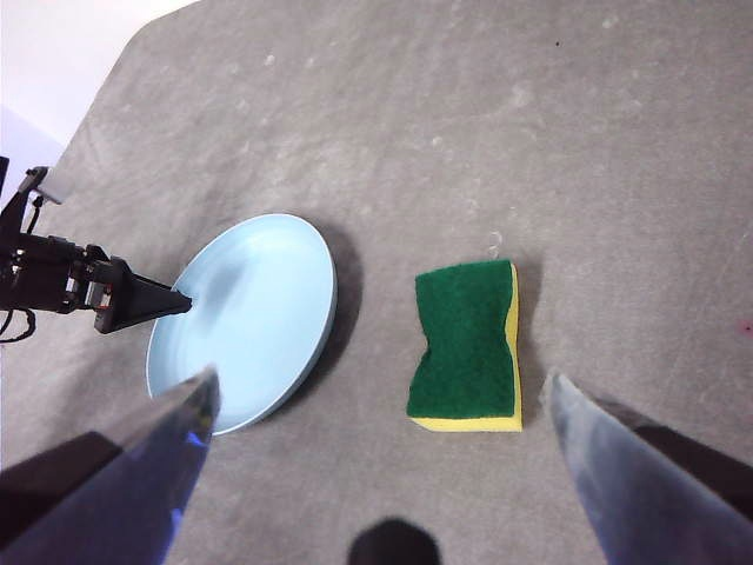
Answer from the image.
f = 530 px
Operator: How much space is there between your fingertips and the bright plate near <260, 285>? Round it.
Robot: about 0.37m
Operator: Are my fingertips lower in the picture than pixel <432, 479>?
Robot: no
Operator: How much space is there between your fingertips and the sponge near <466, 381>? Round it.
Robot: about 0.18m
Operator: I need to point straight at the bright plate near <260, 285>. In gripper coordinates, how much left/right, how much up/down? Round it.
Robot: left: 0.11m; down: 0.11m
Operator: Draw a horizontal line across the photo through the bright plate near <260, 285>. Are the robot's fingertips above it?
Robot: no
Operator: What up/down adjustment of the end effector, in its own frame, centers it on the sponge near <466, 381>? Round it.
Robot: down: 0.09m
